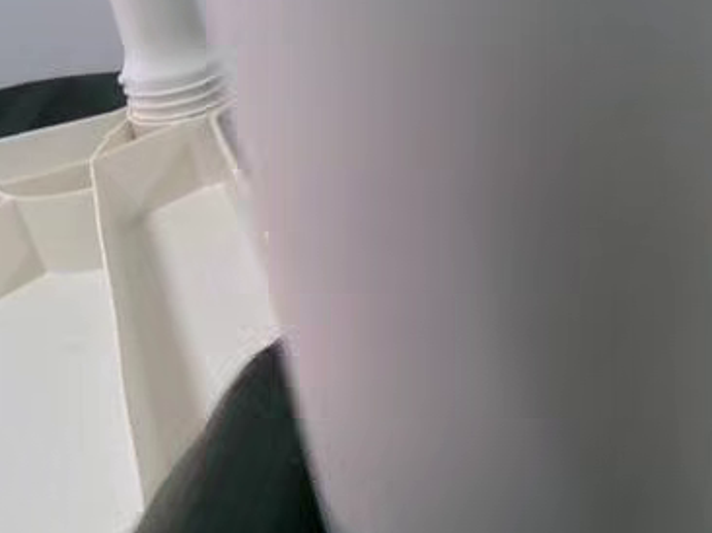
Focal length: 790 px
**So how far away from us is the spot at (220,203) in this picture? [cm] Answer in JSON.**
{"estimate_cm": 35.1}

**camera to the spot at (413,106) distance pls
[cm] Answer in JSON.**
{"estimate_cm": 5.2}

**Would the spot at (286,524) be farther from the viewpoint than the spot at (80,129)? Answer in JSON.**
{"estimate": false}

**Any idea how far the spot at (115,226) is from the spot at (286,524)? [cm] Answer in JSON.**
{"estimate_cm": 29.0}

**Estimate the distance from the camera to the spot at (205,174). [cm] Answer in JSON.**
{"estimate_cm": 35.3}

**So is the spot at (115,226) further from the camera than 70 cm, would you say? Answer in JSON.**
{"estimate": false}

**Depth estimate for the spot at (43,294), please. [cm] Answer in JSON.**
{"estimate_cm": 34.9}

